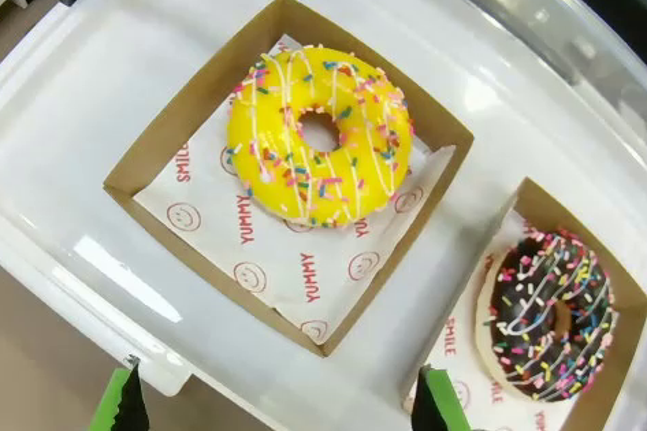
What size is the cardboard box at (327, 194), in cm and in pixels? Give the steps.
Actual span ≈ 13.2 cm
Edges: (187, 85), (404, 254)
Span in pixels = sqrt((404 - 187)^2 + (254 - 85)^2) = 275 px
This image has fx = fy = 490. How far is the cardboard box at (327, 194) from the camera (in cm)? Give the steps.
Depth = focal length * actual span / span in pixels = 490 * 13.2 / 275 = 23.5 cm
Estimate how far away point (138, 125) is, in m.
0.244
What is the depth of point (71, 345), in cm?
23.7
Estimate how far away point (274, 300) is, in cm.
24.1
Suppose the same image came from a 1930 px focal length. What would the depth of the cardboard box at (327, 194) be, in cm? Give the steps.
Depth = focal length * actual span / span in pixels = 1930 * 13.2 / 275 = 92.6 cm
